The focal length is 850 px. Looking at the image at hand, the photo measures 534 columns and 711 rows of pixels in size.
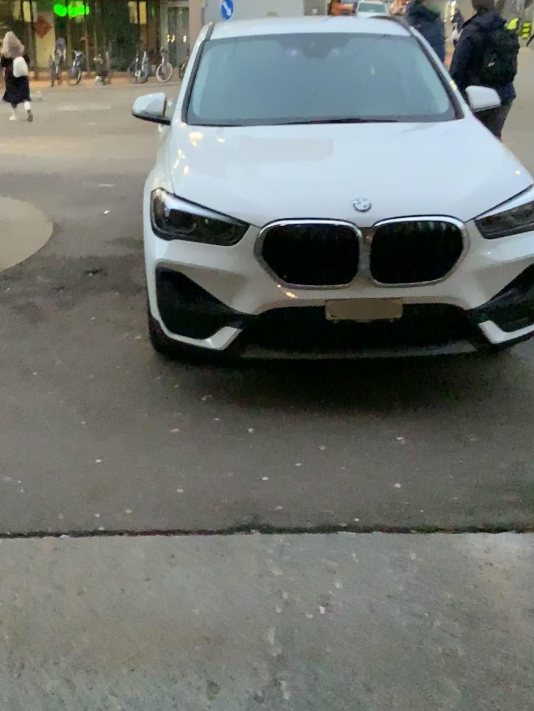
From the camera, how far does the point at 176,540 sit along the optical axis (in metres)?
2.61

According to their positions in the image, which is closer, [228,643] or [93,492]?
[228,643]

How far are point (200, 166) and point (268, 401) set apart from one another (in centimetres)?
106

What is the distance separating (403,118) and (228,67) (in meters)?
1.04

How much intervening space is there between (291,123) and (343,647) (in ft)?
9.44

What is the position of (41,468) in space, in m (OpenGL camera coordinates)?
(-0.80, -0.40, -3.00)

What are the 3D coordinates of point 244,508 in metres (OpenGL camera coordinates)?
(-0.08, -0.50, -2.78)

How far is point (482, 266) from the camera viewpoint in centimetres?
348

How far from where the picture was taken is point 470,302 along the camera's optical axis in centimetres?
341

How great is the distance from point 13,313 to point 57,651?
2.82m

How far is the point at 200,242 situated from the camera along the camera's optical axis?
348 cm

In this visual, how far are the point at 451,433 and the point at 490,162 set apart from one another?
1.23 meters

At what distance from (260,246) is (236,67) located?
1.67 meters

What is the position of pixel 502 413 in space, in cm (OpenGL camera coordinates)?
(96, -23, -351)

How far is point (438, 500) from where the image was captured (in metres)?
2.84

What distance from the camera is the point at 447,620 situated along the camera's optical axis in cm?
226

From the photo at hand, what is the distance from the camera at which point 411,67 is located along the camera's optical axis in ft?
15.5

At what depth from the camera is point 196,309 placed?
11.6 feet

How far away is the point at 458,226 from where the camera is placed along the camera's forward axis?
3.40m
